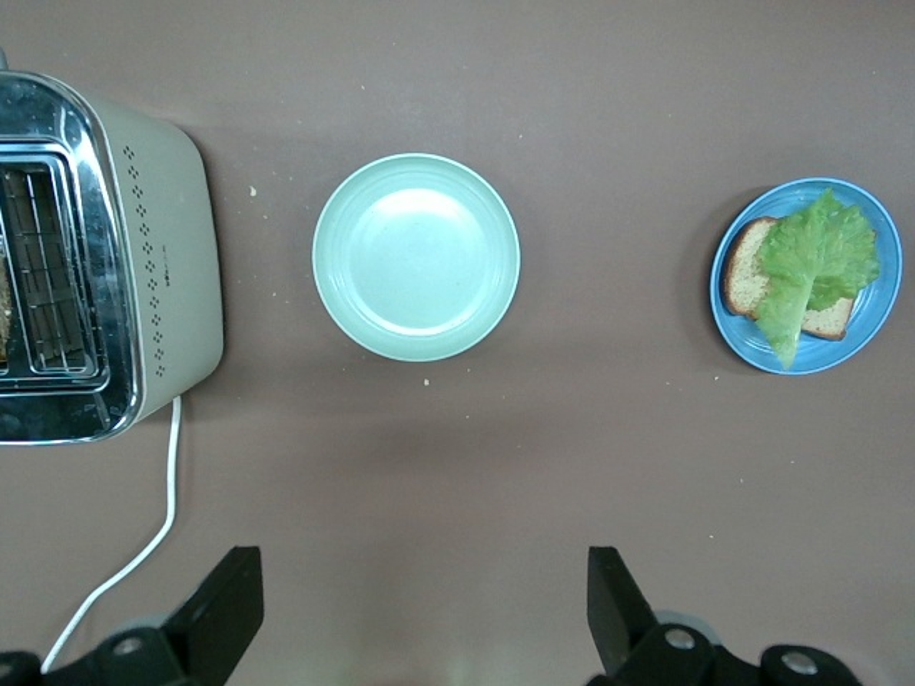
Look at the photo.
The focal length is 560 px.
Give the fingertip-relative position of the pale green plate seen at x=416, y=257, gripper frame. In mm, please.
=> 35 millimeters left, 118 millimeters up, 395 millimeters forward
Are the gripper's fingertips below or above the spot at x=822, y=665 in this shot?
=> above
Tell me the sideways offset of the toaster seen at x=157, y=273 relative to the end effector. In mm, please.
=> 216 millimeters left
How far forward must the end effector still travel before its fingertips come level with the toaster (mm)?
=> 254 millimeters
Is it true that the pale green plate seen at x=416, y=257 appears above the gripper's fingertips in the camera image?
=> yes
